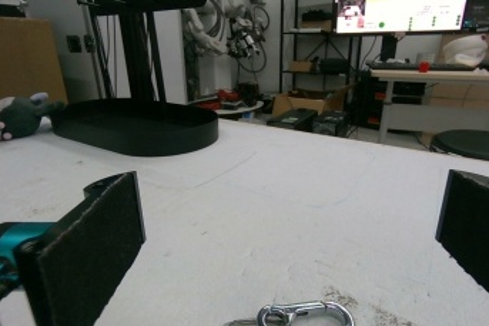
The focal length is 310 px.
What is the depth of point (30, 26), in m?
1.716
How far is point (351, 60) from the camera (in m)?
2.904
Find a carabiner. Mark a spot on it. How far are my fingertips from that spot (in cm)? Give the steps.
Where the fingertips would meet: pixel (280, 188), depth ≈ 11.2 cm
Carabiner: pixel (297, 322), depth ≈ 15.8 cm
Ahead = object depth − fingertip depth = 15.8 − 11.2 = 4.6 cm
Right of the fingertips ≈ 1.2 cm
Down from the fingertips ≈ 7.1 cm
Straight-line distance = √(ahead² + right² + down²) = √(4.6² + 1.2² + 7.1²) = 8.5 cm
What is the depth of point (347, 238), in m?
0.223
